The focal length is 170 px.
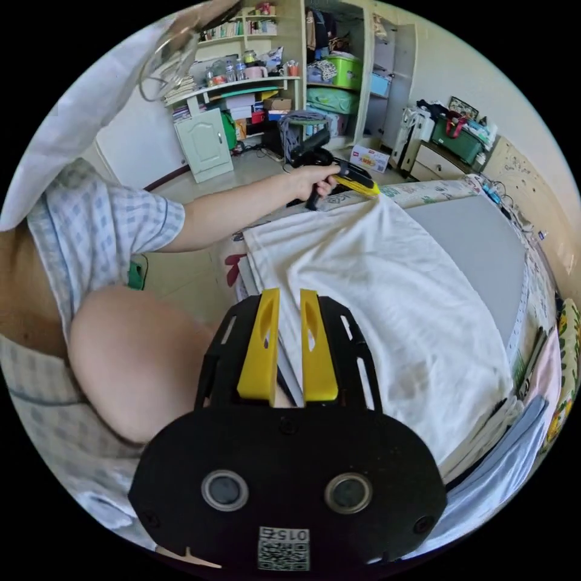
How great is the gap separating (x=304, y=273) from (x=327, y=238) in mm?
112

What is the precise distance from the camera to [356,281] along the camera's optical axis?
0.305 meters

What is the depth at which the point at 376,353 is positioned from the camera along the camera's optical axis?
246mm

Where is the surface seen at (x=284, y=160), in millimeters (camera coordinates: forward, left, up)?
(1594, 96, 1565)

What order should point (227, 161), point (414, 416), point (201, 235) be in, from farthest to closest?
point (227, 161) → point (201, 235) → point (414, 416)

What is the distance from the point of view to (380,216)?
0.398 metres

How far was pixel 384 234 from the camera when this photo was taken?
1.207 feet

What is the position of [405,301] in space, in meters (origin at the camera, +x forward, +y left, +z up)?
(0.284, -0.215, -0.007)

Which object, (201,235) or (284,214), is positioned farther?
(284,214)

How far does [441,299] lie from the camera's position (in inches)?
11.07

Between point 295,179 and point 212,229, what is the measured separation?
0.204m

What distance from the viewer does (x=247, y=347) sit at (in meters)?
0.077

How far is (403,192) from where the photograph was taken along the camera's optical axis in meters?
0.504

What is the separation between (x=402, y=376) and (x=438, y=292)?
0.201 meters

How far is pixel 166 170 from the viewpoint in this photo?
162.3 cm

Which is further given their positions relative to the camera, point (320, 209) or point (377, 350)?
point (320, 209)

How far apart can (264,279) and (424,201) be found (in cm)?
66.2

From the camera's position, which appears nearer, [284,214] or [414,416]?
[414,416]

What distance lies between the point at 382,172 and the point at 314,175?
1.928 metres

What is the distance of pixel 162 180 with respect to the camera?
5.538 feet

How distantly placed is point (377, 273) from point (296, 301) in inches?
6.69

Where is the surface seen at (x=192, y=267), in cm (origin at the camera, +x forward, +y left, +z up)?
(108.8, 71.5, 21.3)

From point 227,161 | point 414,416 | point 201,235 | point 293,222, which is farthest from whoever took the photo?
point 227,161
